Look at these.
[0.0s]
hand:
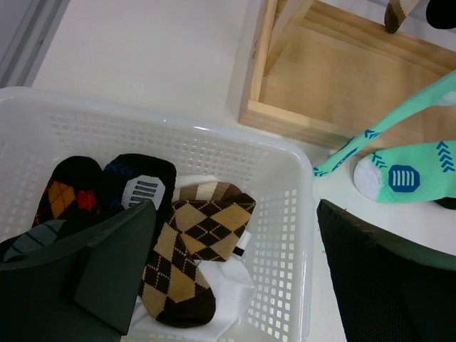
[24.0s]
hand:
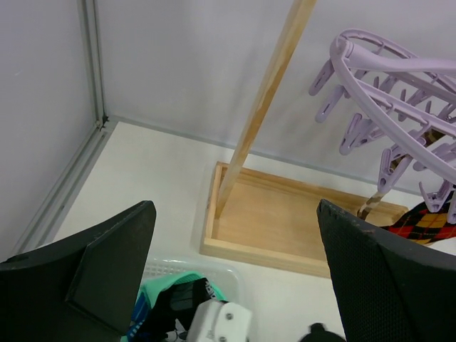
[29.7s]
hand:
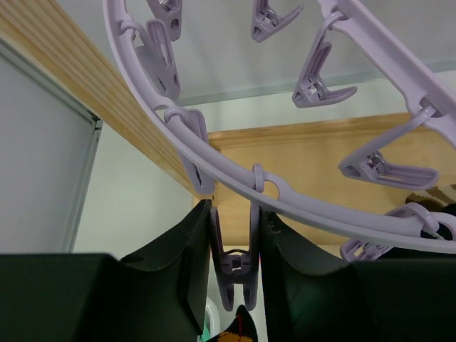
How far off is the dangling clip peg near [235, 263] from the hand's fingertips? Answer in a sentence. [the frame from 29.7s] I estimate 3.0 centimeters.
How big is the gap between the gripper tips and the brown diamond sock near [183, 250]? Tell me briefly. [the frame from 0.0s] About 21.4 centimeters from the brown diamond sock near [183, 250].
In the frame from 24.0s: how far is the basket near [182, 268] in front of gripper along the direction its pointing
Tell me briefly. 9.8 centimeters forward.
